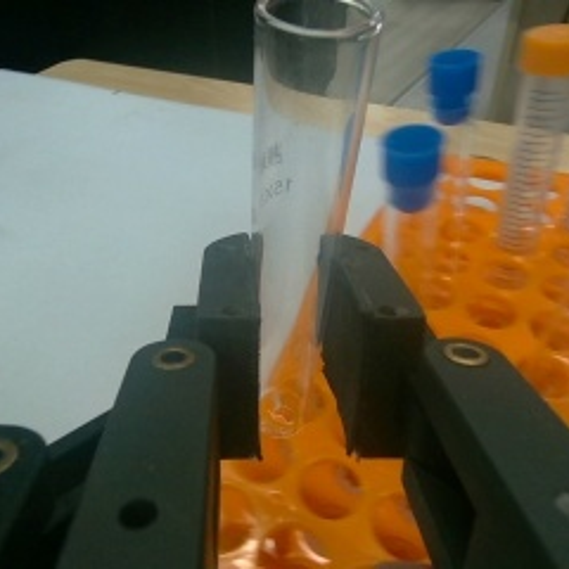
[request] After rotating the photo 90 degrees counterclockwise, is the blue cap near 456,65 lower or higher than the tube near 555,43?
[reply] lower
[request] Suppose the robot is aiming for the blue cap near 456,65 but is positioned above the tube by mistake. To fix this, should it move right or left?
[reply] left
